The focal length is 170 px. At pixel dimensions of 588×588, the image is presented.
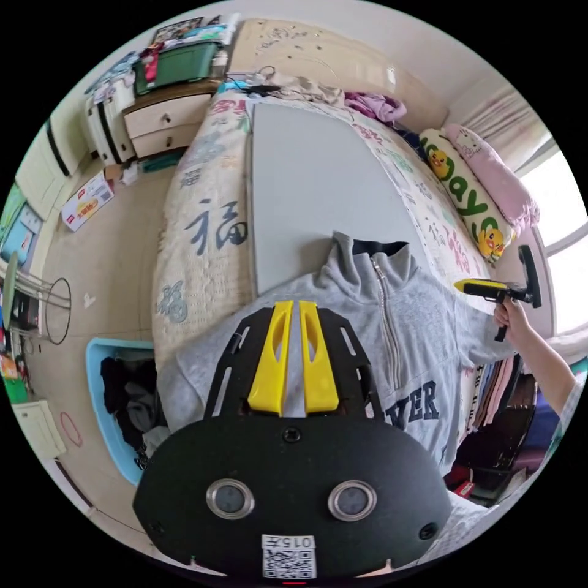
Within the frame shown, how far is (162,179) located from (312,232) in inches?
39.22

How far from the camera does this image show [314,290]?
0.784ft

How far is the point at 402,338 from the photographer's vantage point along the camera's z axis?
0.284 m

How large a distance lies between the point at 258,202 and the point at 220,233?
8.7 cm

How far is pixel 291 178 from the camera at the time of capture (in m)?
0.307

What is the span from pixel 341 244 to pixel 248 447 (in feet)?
0.856

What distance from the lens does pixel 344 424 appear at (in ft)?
0.158

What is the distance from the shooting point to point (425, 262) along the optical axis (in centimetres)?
37.9

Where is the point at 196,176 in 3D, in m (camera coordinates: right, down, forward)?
(-0.205, -0.256, 0.266)

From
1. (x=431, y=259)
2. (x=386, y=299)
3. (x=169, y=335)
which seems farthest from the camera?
(x=431, y=259)

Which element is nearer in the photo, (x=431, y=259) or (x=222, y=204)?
(x=222, y=204)

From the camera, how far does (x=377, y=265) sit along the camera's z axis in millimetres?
295

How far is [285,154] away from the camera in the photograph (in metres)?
0.326

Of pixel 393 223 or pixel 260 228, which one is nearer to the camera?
pixel 260 228

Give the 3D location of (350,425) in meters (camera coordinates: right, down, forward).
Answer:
(0.019, 0.043, 0.047)

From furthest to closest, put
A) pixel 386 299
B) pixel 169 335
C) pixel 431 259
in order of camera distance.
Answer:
pixel 431 259
pixel 386 299
pixel 169 335

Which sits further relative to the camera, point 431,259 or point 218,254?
point 431,259

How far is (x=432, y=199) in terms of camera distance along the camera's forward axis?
0.547 meters

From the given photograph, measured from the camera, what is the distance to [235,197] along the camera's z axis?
276 mm

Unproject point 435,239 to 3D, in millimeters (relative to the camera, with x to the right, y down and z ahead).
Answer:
(468, -205, 442)

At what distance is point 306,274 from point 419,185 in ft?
2.496

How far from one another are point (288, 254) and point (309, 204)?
0.126 m

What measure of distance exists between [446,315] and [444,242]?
30.2 centimetres
